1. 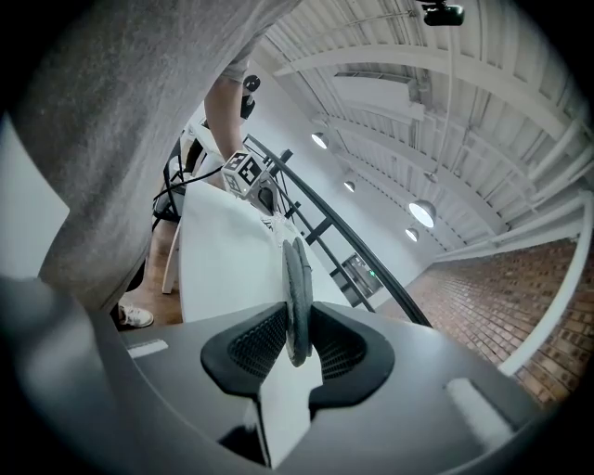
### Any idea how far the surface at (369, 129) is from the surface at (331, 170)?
9.7 ft.

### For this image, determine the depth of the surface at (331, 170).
18.3 ft.

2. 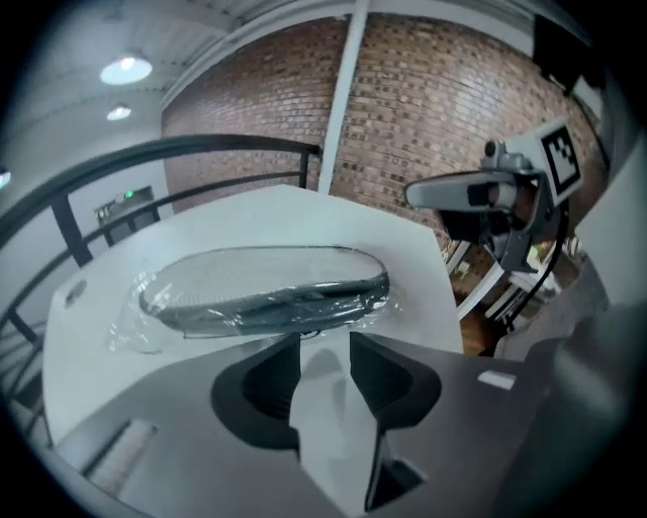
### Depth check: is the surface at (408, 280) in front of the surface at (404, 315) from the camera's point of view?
No.

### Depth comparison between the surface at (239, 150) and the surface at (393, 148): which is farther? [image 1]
The surface at (393, 148).

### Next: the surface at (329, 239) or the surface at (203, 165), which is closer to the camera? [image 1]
The surface at (203, 165).

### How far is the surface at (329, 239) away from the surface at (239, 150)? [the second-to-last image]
18.9 ft.

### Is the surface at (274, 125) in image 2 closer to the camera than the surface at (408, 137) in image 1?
Yes.

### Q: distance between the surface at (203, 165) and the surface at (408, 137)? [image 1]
10.7 ft.

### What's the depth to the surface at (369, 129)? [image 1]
8.7 ft.

